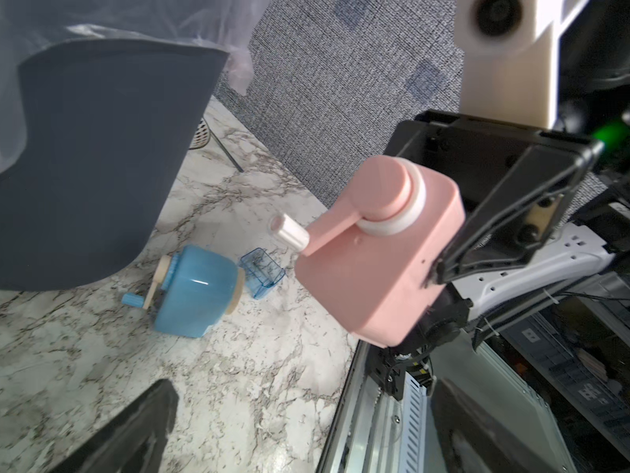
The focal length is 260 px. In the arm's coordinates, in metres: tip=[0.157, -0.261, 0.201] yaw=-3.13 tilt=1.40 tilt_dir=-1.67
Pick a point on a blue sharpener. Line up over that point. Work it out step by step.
Blue sharpener: pixel (195, 290)
Where the gripper would land: below the image
Gap right in the image ≈ -0.033 m
Gap up in the image ≈ 0.115 m
Image right, in the arm's axes = (cos(yaw), sin(yaw)) = (cos(-3.13), sin(-3.13)) = (-1.000, -0.012)
Image up, in the arm's axes = (-sin(yaw), cos(yaw)) = (0.012, -1.000)
Move = gap right · image right + gap up · image up = -0.033 · (-1.000, -0.012) + 0.115 · (0.012, -1.000) = (0.034, -0.115) m
Target = tip + move = (0.157, -0.261) + (0.034, -0.115) = (0.191, -0.376) m
Length of the move = √(0.034² + (-0.115)²) = 0.120 m
Lined up already (within 0.02 m)? 0.120 ≥ 0.02, so no
